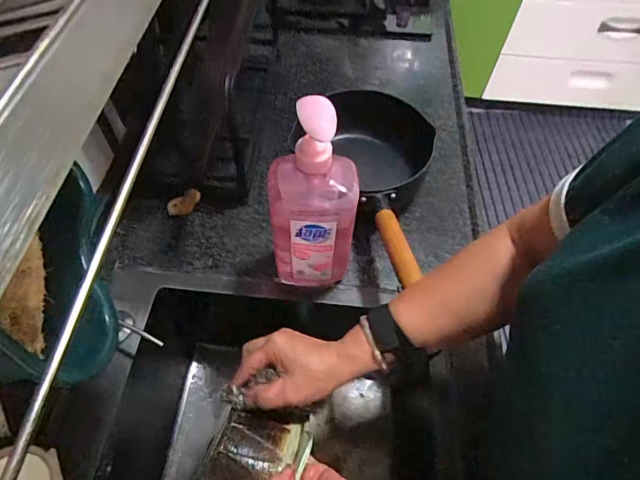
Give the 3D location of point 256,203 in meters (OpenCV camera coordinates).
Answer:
(-0.096, -0.055, 0.624)

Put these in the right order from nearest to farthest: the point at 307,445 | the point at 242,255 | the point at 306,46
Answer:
1. the point at 307,445
2. the point at 242,255
3. the point at 306,46

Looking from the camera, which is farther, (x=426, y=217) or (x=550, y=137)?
(x=550, y=137)

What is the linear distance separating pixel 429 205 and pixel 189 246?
36.1 cm

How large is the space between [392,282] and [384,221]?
0.102 metres

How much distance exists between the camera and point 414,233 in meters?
0.597

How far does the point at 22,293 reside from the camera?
31.6 cm

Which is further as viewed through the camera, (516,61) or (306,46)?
(516,61)

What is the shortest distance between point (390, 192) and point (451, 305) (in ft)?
0.683

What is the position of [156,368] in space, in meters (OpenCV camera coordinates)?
(-0.270, 0.211, 0.671)

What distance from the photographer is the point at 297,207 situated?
0.410 metres

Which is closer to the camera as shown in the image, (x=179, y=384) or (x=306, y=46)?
(x=179, y=384)

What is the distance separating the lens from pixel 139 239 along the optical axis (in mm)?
581

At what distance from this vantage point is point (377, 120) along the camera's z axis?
0.664m

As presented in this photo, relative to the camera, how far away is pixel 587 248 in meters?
0.243

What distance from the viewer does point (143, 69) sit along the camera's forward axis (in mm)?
487

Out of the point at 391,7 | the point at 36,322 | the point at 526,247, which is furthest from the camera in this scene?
the point at 391,7

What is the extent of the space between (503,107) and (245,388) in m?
1.849

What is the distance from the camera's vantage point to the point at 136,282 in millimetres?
548

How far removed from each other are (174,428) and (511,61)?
1.590 meters

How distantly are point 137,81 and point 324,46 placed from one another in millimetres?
458

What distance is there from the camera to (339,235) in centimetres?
45.3

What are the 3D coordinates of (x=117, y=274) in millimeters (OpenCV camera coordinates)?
(-275, 46, 553)
